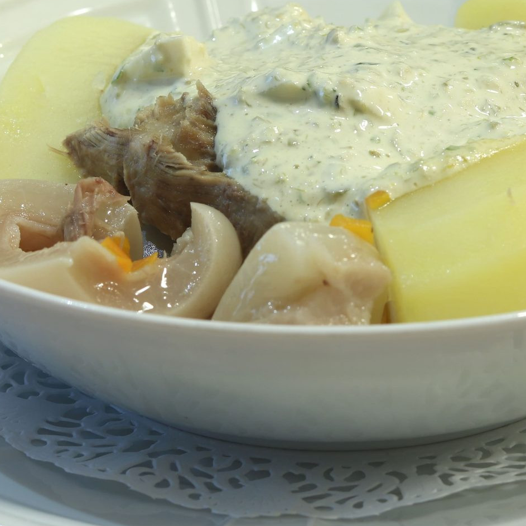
Input: At what distance from the camera does the shredded meat at pixel (x=170, y=167) appear in metres? Format: JSON
Output: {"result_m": 0.493}
Input: How long would a straight line from the white paper doily at pixel (x=337, y=474) to the shredded meat at pixel (x=170, y=167) be in metres? Format: JSON
Output: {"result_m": 0.082}
